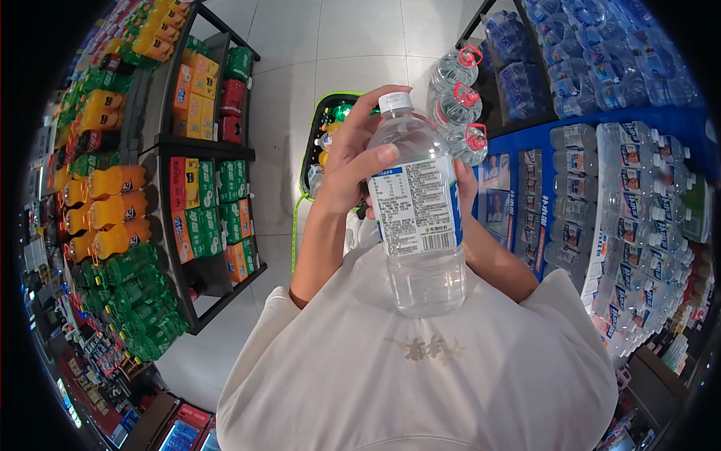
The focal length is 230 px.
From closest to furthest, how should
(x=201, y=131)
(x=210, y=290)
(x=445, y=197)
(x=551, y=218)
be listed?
(x=445, y=197)
(x=551, y=218)
(x=201, y=131)
(x=210, y=290)

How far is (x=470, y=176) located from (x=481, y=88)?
135.2 cm

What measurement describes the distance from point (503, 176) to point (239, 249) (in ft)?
4.964

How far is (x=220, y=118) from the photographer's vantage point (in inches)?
37.18

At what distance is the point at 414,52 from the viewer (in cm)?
113.0

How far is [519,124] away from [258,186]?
5.118ft

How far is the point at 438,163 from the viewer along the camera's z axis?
172 mm

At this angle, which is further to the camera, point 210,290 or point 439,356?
point 210,290

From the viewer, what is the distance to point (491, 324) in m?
0.193

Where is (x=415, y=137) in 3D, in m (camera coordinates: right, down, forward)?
(0.035, -0.091, 0.186)

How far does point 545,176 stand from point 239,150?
1571 millimetres

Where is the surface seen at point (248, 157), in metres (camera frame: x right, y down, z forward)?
(-0.823, -0.545, 1.279)

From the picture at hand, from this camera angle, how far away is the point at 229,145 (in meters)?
1.084

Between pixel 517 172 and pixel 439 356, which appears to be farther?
pixel 517 172

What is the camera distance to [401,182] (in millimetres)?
181

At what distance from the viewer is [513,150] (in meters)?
0.854

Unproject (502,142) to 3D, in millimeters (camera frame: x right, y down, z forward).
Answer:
(623, -487, 943)

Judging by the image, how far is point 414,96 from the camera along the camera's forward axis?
1189 mm

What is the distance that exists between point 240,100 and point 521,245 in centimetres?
173.2

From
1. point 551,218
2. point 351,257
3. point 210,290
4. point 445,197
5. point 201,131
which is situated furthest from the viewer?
point 210,290

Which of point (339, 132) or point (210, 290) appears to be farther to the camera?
point (210, 290)

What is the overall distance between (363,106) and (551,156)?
0.738 m

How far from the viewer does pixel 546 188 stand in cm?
63.8
